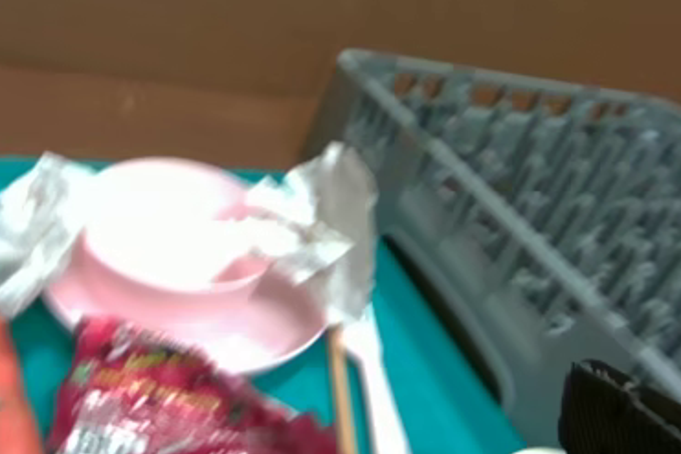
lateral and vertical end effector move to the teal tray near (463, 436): right: 103 mm / down: 204 mm
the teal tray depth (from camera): 328 mm
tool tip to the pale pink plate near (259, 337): 251 mm
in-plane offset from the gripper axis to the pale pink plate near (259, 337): left: 11 mm / down: 161 mm
